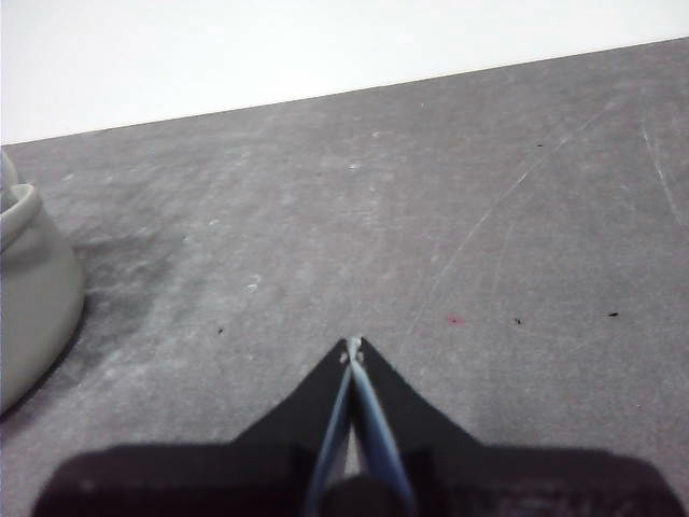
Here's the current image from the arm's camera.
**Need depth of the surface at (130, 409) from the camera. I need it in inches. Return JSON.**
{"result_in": 11.4}

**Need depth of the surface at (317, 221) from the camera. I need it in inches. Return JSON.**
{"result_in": 17.0}

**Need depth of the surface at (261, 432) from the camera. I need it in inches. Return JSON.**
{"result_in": 3.2}

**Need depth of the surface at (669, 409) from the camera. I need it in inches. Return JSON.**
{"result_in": 8.9}

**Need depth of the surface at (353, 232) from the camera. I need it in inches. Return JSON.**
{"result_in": 16.0}

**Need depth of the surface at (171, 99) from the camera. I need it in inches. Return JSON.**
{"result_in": 31.1}

